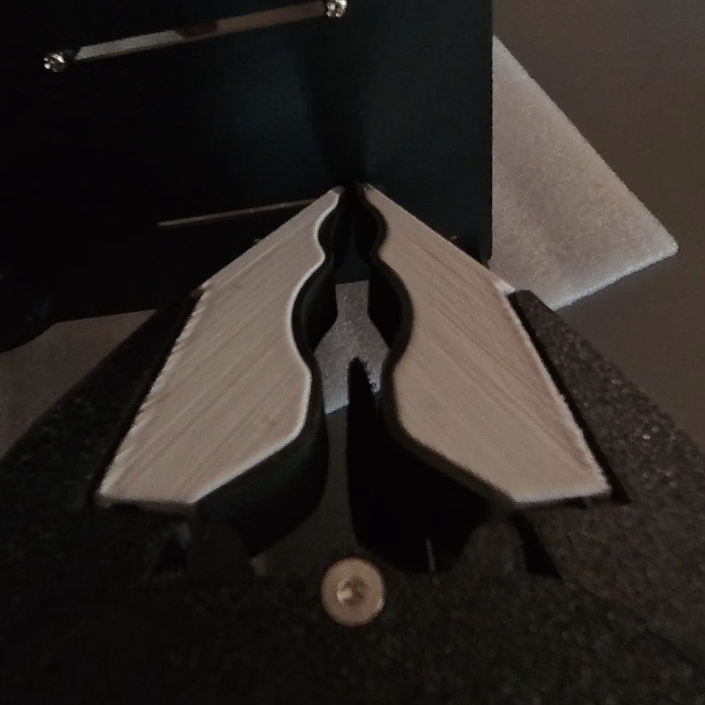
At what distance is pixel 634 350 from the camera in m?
0.159

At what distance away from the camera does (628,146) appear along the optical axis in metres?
0.178

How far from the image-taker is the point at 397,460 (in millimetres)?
76

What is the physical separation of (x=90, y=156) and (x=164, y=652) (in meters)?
0.122

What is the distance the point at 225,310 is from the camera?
9.2cm

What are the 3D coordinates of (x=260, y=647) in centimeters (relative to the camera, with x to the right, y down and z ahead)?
(-0.8, 2.5, 5.4)

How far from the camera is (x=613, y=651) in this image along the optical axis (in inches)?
2.10

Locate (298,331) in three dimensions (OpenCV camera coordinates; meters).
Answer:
(-0.009, -0.004, 0.089)

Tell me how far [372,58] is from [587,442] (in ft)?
0.293

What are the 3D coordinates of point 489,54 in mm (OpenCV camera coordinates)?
(31, -68, 112)

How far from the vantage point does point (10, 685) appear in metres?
0.053

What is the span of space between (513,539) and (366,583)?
1.7 cm

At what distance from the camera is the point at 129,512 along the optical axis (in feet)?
0.224

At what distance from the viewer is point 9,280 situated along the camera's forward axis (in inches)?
7.12

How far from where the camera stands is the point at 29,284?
0.182 m
